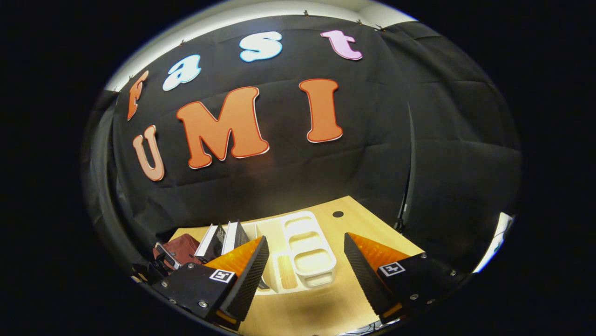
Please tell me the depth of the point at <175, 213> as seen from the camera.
592 mm
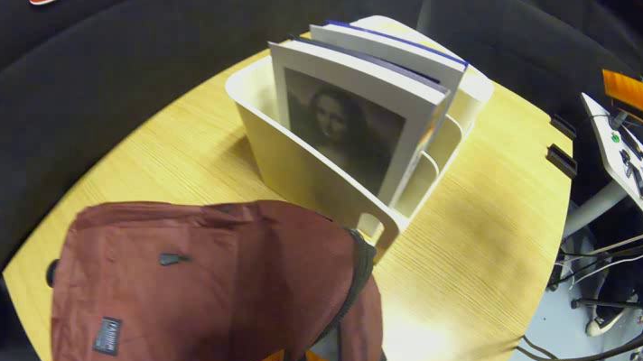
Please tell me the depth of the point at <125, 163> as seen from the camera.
419 mm
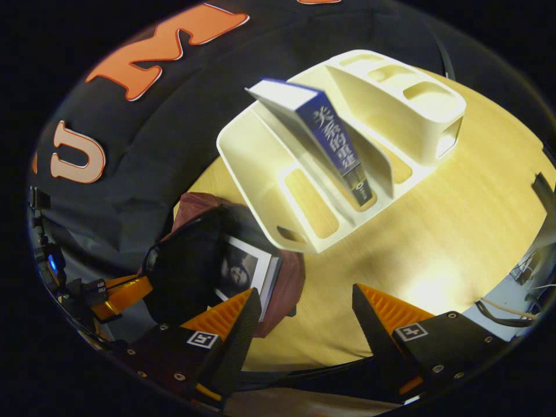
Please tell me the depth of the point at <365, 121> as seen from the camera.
312 mm
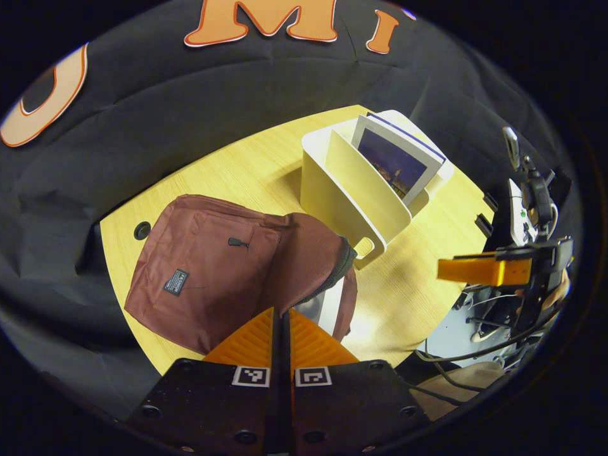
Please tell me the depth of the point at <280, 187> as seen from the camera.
464 mm
